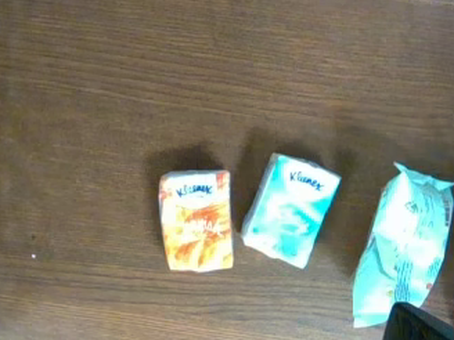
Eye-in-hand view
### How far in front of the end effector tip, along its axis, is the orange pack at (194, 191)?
The orange pack at (194, 191): 0.232 m.

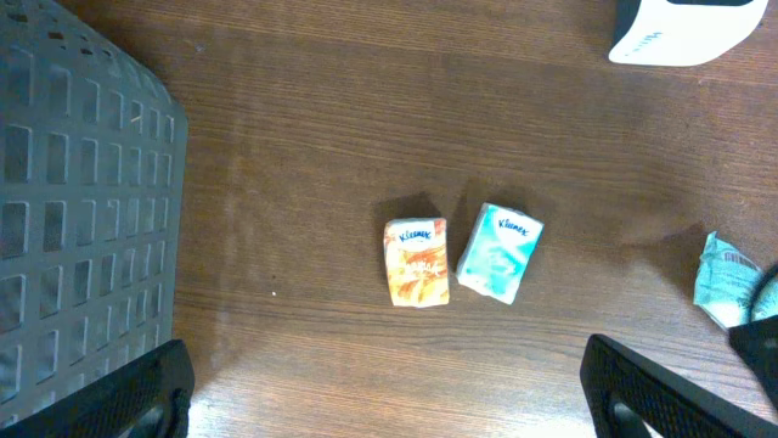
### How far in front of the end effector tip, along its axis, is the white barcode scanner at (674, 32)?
The white barcode scanner at (674, 32): 0.265 m.

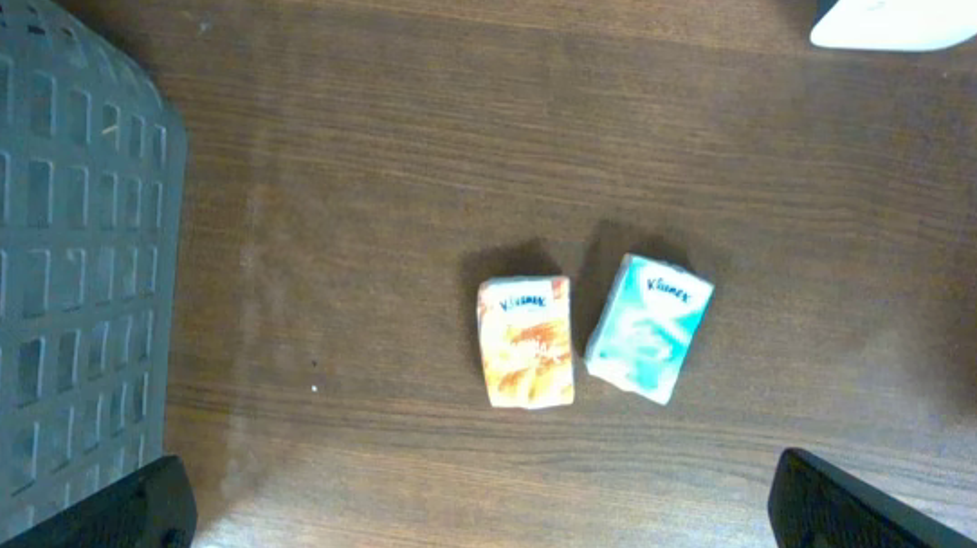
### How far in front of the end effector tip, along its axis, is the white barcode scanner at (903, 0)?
The white barcode scanner at (903, 0): 0.267 m.

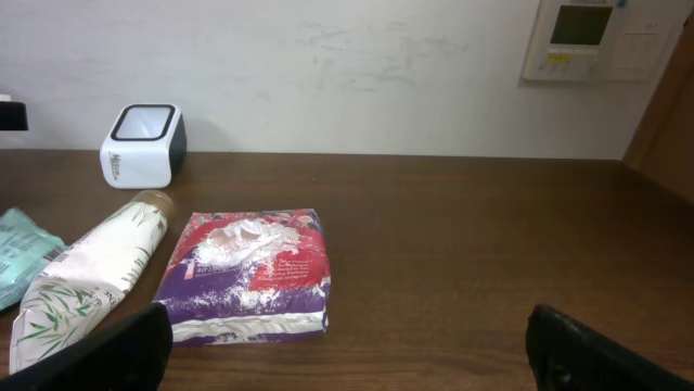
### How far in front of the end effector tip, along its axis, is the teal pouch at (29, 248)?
The teal pouch at (29, 248): 0.192 m.

